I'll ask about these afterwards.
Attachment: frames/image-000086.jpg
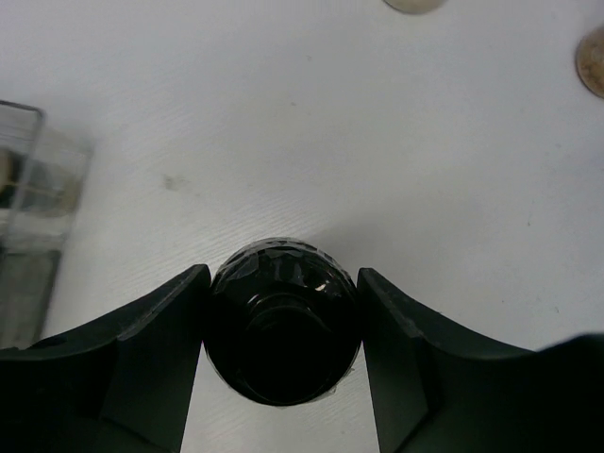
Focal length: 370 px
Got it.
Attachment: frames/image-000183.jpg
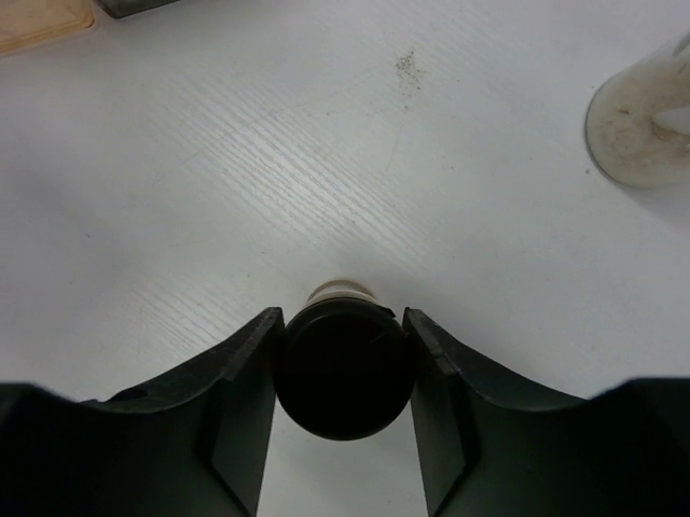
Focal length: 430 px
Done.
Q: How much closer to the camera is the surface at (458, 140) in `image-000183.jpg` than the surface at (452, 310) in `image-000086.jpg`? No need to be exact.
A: 6 centimetres
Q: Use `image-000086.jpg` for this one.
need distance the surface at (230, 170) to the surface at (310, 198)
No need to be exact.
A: 6 centimetres
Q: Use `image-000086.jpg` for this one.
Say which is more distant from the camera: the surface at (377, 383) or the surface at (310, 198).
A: the surface at (310, 198)
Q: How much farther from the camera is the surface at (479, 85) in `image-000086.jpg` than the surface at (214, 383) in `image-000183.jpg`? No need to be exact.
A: 21 centimetres
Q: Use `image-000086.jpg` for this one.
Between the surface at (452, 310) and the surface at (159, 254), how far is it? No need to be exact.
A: 22 centimetres
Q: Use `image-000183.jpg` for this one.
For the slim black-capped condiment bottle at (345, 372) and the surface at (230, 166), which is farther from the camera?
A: the surface at (230, 166)
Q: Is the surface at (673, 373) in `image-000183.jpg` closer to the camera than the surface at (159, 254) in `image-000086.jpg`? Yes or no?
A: yes
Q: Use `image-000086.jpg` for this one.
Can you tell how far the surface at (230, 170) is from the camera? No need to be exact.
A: 28 centimetres
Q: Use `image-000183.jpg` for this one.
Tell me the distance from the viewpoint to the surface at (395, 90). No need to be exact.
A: 22 centimetres
